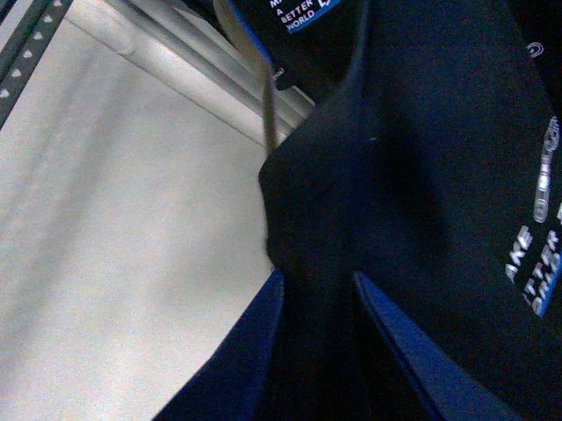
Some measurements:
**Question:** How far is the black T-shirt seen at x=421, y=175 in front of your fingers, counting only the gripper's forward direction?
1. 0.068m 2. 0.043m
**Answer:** 2

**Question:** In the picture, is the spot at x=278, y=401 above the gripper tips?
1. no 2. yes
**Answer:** 1

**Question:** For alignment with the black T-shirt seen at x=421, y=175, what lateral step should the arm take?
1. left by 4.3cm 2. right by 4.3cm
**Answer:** 2

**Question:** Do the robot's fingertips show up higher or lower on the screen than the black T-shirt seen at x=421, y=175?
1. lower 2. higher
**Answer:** 1

